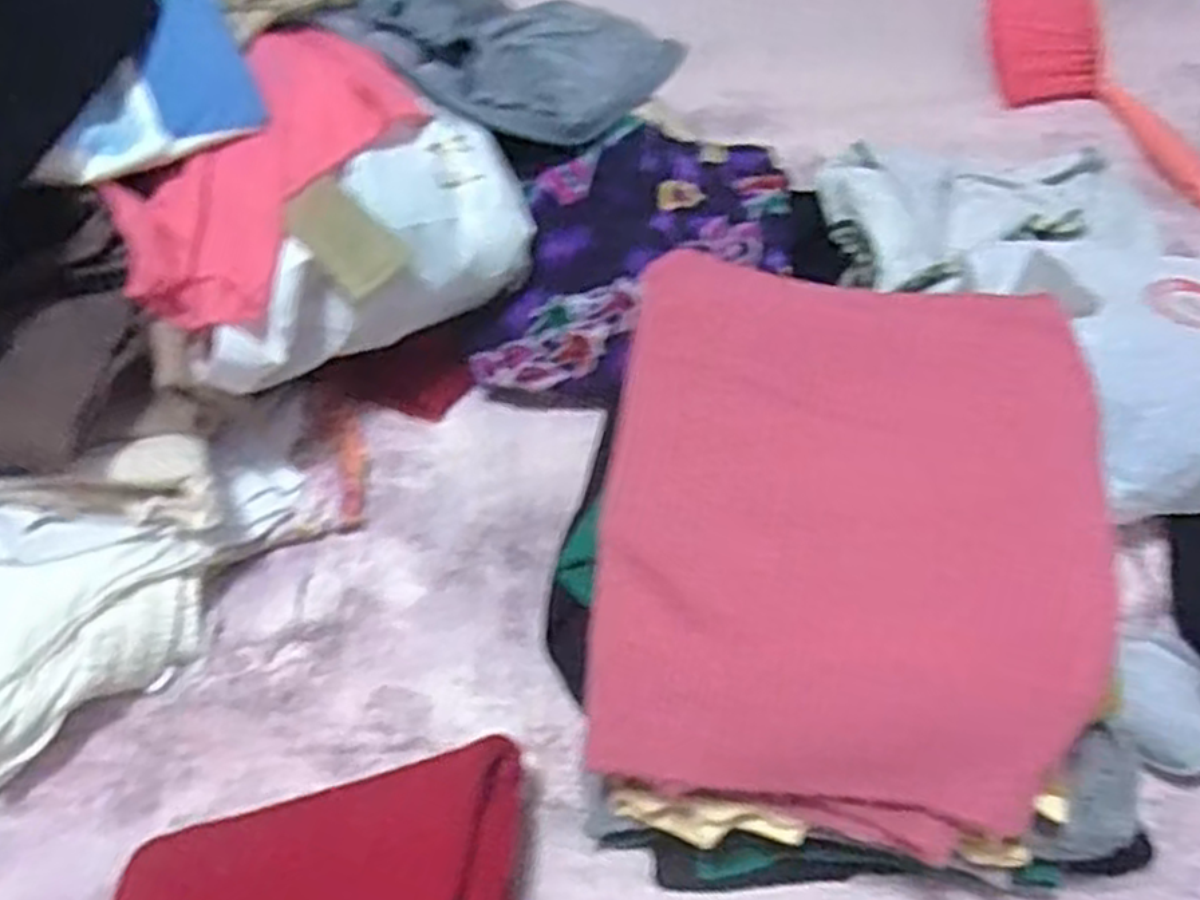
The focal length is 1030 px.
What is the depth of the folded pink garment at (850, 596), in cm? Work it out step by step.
Edge pixels: (857, 290), (861, 844)
Actual size ≈ 28.1 cm
Apparent size = sqrt((861 - 857)^2 + (844 - 290)^2) = 554 px
Depth = focal length * actual size / apparent size = 1030 * 28.1 / 554 = 52.2 cm
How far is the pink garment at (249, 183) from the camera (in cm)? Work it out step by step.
Edge pixels: (378, 57), (133, 302)
Actual size ≈ 23.2 cm
Apparent size = sqrt((378 - 133)^2 + (302 - 57)^2) = 346 px
Depth = focal length * actual size / apparent size = 1030 * 23.2 / 346 = 69.1 cm
